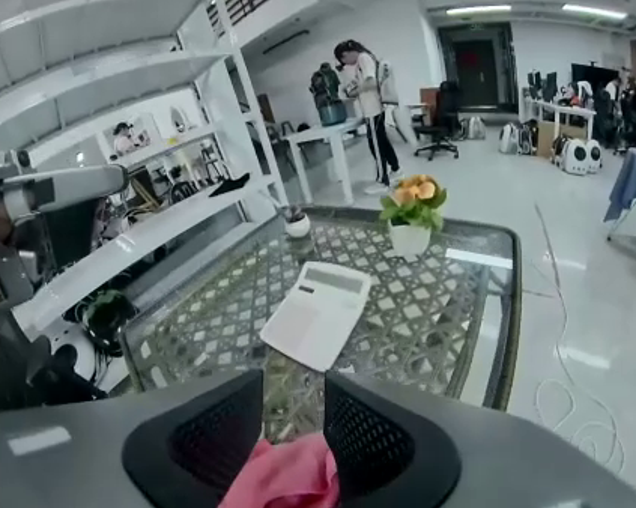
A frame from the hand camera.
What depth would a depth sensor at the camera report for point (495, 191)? About 186.7 centimeters
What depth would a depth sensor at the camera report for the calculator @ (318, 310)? About 32.4 centimeters
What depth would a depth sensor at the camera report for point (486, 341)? About 24.8 centimeters
